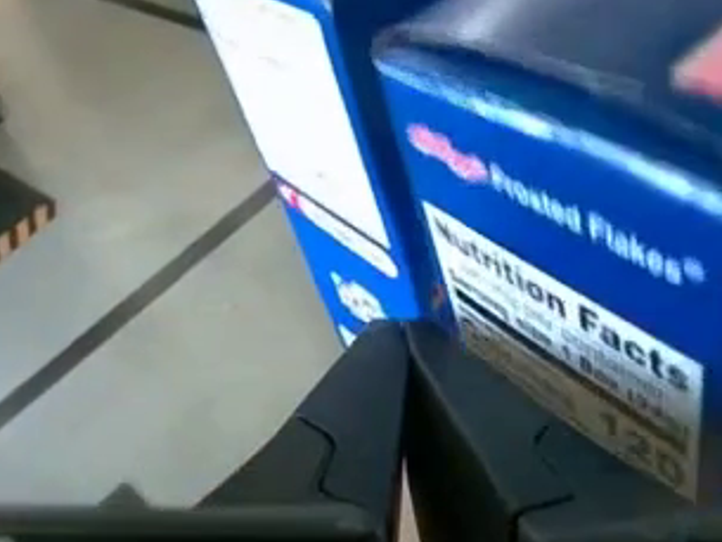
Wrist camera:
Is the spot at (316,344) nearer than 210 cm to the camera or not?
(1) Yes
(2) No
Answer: 1
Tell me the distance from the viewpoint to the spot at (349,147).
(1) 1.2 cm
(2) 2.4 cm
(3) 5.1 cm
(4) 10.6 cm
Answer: 4
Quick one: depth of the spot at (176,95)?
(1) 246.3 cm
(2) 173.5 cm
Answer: 1
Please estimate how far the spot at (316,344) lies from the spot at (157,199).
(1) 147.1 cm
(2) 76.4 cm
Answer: 2
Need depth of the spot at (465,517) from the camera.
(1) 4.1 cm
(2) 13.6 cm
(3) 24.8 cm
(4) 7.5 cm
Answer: 4
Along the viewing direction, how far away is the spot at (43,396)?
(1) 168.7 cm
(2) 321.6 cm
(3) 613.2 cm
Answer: 1
